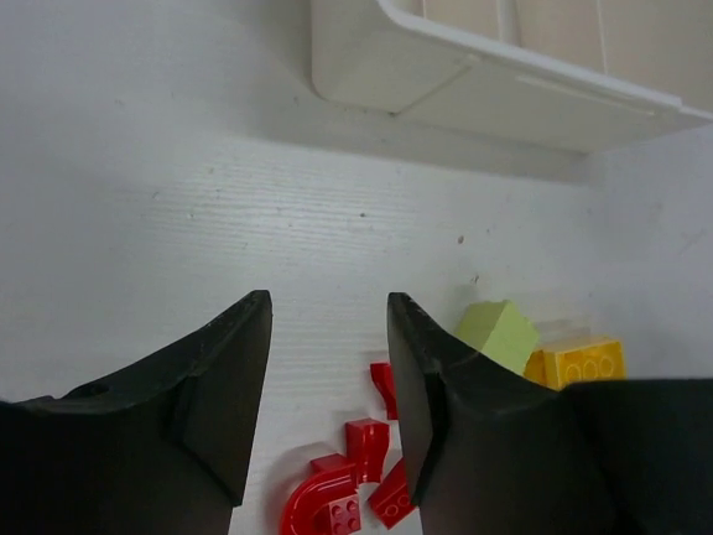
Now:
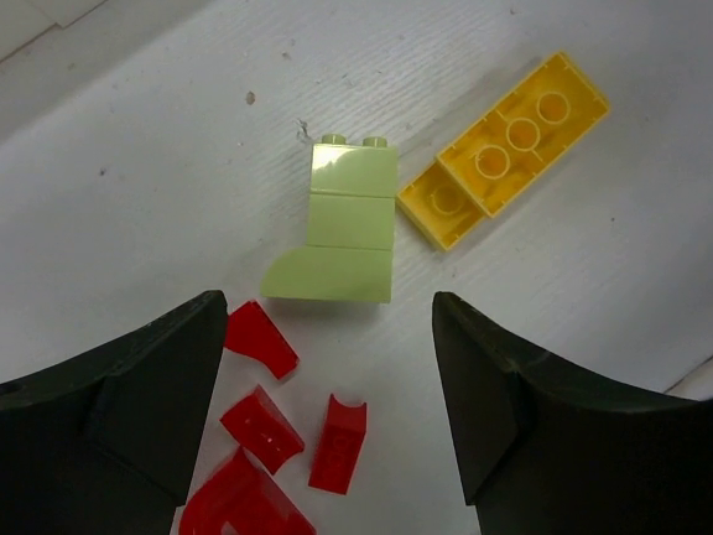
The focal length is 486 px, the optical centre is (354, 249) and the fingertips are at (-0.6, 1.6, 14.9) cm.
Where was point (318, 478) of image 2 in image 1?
[380, 509]
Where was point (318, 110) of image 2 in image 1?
[487, 275]
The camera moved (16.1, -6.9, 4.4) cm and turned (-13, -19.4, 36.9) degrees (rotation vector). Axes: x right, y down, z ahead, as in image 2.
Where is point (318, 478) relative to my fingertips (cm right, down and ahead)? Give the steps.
Same point in image 1: (380, 509)
Lens distortion: small
Without the rotation = (380, 509) rotated by (13, 19.4, -36.9) degrees = (664, 288)
Parallax in x = 664 - 318 = 346 px
Pixels from centre = 664 - 354 = 310 px
Depth = (focal length * move right - pixels from centre * move ahead) / parallax = (486 * 16.1 - 310 * 4.4) / 346 = (7824.6 - 1364) / 346 = 6460.6 / 346 = 18.7 cm
Right of the camera = (x - centre x) * depth / focal length = (318 - 354) * 18.7 / 486 = -1.4 cm
Down from the camera = (y - centre y) * depth / focal length = (478 - 249) * 18.7 / 486 = 8.8 cm
Offset = (right, down, depth) - fingertips = (-1.4, 8.8, 18.7) - (-0.6, 1.6, 14.9) = (-0.8, 7.2, 3.8) cm
Is that point where the fingertips would close? no
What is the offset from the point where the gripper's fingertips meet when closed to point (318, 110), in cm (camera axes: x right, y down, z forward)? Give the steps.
Same point in image 1: (487, 275)
Lens distortion: small
Without the rotation = (487, 275) rotated by (13, 19.4, -36.9) degrees = (634, 3)
Parallax in x = 634 - 318 = 316 px
Pixels from centre = 634 - 354 = 280 px
Depth = (focal length * move right - pixels from centre * move ahead) / parallax = (486 * 16.1 - 280 * 4.4) / 316 = (7824.6 - 1232) / 316 = 6592.6 / 316 = 20.9 cm
Right of the camera = (x - centre x) * depth / focal length = (318 - 354) * 20.9 / 486 = -1.5 cm
Down from the camera = (y - centre y) * depth / focal length = (110 - 249) * 20.9 / 486 = -6.0 cm
Offset = (right, down, depth) - fingertips = (-1.5, -6.0, 20.9) - (-0.6, 1.6, 14.9) = (-0.9, -7.6, 6.0) cm
Is that point where the fingertips would close? no
